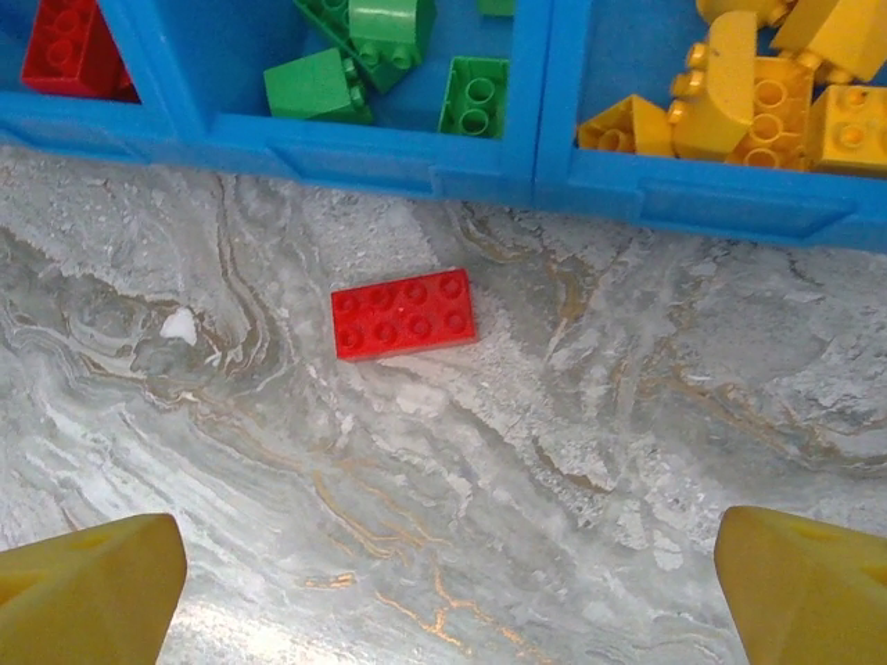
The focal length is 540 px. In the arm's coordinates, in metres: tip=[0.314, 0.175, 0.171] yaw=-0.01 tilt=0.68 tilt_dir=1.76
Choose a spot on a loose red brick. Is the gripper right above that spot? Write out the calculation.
Loose red brick: at (404, 313)
Going straight down, the gripper lands at: (505, 488)
Gap right in the image: about -0.041 m
Gap up in the image: about 0.078 m
Image right, in the arm's axes = (cos(yaw), sin(yaw)) = (cos(-0.01), sin(-0.01)) = (1.000, -0.010)
Image up, in the arm's axes = (-sin(yaw), cos(yaw)) = (0.010, 1.000)
Move = gap right * image right + gap up * image up = -0.041 * (1.000, -0.010) + 0.078 * (0.010, 1.000) = (-0.040, 0.078) m
Goal = tip + move = (0.314, 0.175) + (-0.040, 0.078) = (0.274, 0.253) m
Distance to move = sqrt((-0.040)^2 + 0.078^2) = 0.088 m
Lined up (within 0.02 m)? 0.088 >= 0.02, so no
